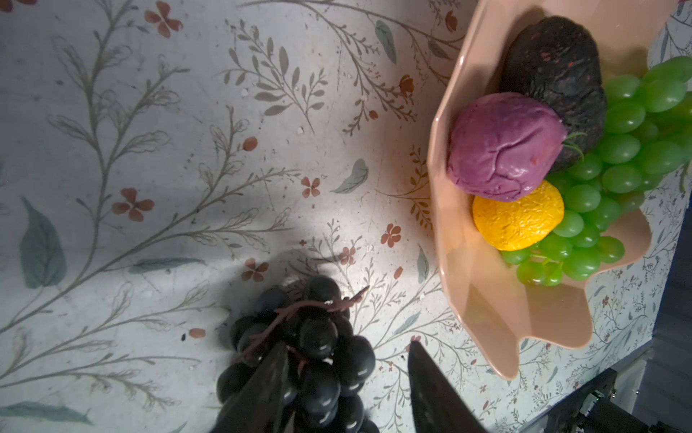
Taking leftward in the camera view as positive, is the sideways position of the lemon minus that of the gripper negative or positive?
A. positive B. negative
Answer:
B
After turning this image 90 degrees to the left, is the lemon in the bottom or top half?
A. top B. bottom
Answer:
A
